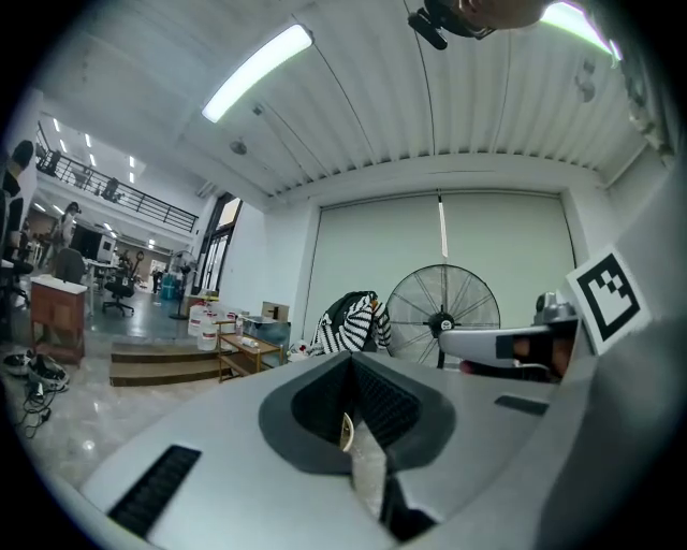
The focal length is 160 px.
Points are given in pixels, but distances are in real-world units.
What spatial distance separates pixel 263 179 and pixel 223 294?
235.9cm

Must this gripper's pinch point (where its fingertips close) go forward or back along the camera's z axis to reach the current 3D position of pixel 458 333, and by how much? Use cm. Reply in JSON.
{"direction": "forward", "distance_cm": 2.4}

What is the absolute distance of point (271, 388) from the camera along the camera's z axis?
61mm

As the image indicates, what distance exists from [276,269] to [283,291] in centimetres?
40.0

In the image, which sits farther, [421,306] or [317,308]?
[317,308]

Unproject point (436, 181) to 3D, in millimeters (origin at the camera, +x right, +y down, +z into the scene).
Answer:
(1056, -1097, 1608)

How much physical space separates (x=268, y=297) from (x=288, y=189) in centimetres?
179.7

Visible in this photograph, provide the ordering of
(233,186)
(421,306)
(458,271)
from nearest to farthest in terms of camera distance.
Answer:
(458,271)
(421,306)
(233,186)

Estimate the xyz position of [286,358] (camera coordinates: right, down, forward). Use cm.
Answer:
(-76.5, 106.7, 184.7)

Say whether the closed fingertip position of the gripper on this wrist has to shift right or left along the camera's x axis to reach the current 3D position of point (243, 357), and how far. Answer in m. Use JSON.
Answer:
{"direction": "left", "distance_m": 1.046}

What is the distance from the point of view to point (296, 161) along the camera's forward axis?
1862 mm

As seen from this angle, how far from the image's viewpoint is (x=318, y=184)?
7.280ft

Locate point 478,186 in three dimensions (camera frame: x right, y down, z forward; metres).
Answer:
(1.582, -1.057, 1.484)

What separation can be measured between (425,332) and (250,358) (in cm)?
162.3

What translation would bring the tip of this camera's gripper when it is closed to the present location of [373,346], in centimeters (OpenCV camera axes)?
(23.0, 59.6, 126.0)

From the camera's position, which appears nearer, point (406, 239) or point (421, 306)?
point (421, 306)

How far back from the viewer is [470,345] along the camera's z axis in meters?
0.119

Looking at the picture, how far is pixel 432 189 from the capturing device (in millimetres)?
1757

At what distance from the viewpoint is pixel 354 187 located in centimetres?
196.2

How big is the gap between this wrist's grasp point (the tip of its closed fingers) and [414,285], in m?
1.021

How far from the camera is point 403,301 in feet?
3.550

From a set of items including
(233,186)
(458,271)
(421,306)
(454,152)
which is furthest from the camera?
(233,186)

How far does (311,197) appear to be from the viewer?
7.542ft

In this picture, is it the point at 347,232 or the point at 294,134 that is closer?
the point at 294,134

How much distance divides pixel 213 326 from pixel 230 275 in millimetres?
1413

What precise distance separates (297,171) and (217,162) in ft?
4.049

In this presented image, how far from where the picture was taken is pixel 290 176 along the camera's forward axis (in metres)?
2.161
